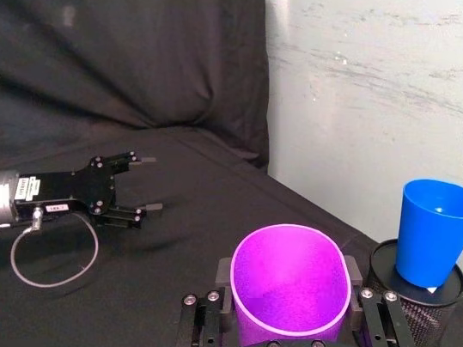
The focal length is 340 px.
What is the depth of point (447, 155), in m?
0.647
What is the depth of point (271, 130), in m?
1.086
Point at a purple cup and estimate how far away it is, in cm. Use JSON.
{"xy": [290, 281], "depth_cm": 17.1}
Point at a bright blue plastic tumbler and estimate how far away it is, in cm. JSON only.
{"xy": [429, 228], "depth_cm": 26.5}
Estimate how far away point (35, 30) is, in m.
0.627
